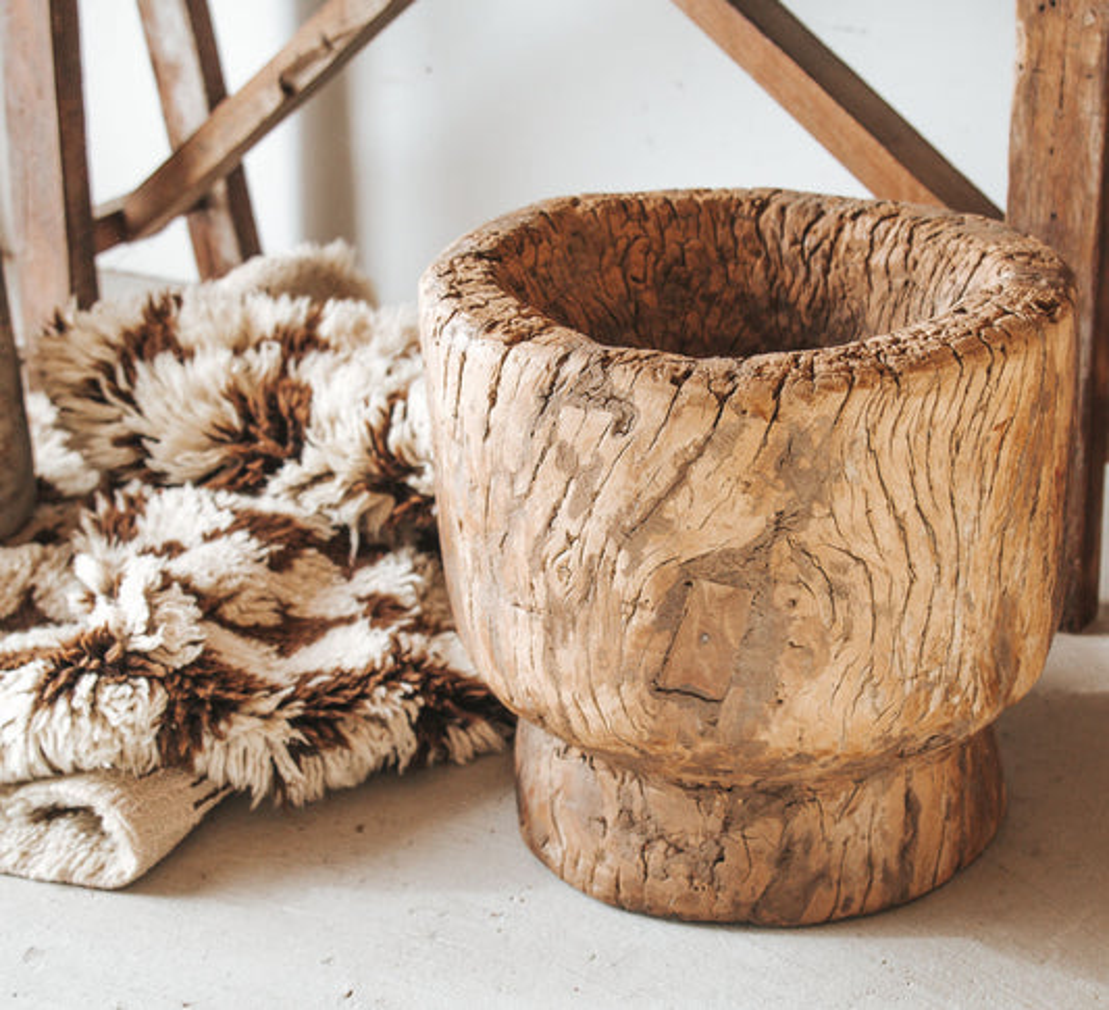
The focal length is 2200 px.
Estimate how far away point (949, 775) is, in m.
1.369
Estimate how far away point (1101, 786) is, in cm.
149.0
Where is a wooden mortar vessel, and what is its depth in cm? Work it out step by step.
Pixel: (752, 529)
Opposite edges: (720, 192), (789, 923)
Span in the image = √((789 − 720)² + (923 − 192)²) = 734 px
Actual span ≈ 42.0 cm
Depth = focal length × actual span / span in the image = 2200 × 42.0 / 734 = 125.9 cm
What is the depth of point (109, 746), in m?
1.436
